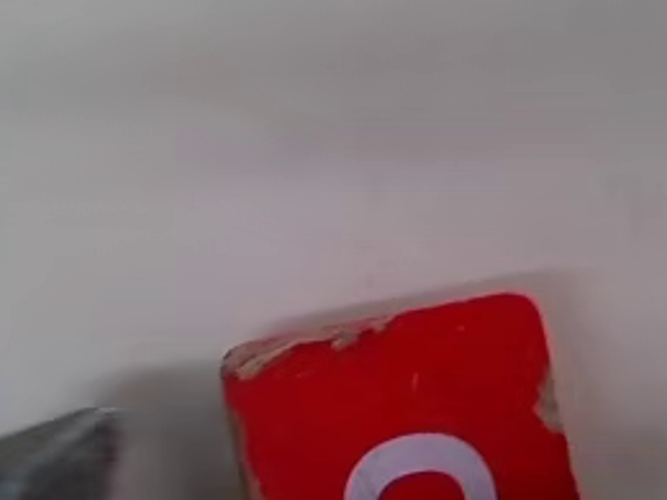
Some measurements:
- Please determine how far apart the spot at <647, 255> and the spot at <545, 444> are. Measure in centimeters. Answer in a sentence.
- From the spot at <647, 255> to the spot at <545, 444> it is 2.7 centimeters.
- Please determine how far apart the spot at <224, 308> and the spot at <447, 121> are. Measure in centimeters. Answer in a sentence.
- From the spot at <224, 308> to the spot at <447, 121> it is 3.1 centimeters.
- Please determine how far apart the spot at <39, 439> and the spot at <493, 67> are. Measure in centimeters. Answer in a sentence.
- From the spot at <39, 439> to the spot at <493, 67> it is 6.1 centimeters.
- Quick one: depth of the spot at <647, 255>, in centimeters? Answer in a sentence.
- From the lens, the spot at <647, 255> is about 11.0 centimeters away.
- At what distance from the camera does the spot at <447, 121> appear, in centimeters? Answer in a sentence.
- The depth at the spot at <447, 121> is 11.1 centimeters.
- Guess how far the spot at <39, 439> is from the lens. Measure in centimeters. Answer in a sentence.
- The distance from the camera to the spot at <39, 439> comes out to 9.0 centimeters.
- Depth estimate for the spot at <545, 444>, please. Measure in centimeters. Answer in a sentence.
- The estimated depth of the spot at <545, 444> from the camera is 9.5 centimeters.
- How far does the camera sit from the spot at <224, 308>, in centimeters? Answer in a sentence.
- The photo places the spot at <224, 308> at a depth of 10.6 centimeters.
